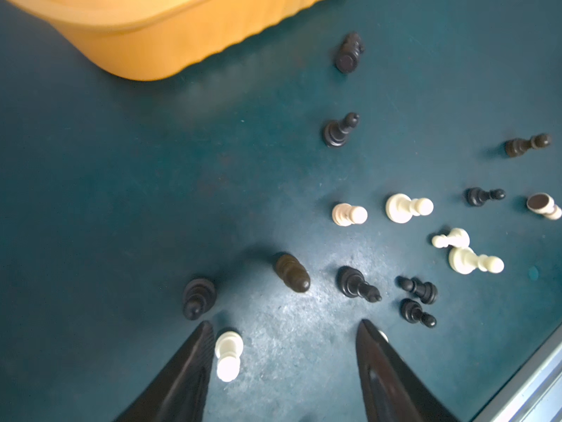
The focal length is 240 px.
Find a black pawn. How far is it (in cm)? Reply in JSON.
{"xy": [353, 286], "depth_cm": 16.1}
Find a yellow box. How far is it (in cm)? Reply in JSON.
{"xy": [145, 38], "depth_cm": 10.9}
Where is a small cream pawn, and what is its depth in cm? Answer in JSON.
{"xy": [403, 207], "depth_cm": 17.2}
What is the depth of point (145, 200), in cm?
14.8
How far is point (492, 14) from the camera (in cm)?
21.8
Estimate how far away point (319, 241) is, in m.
0.169
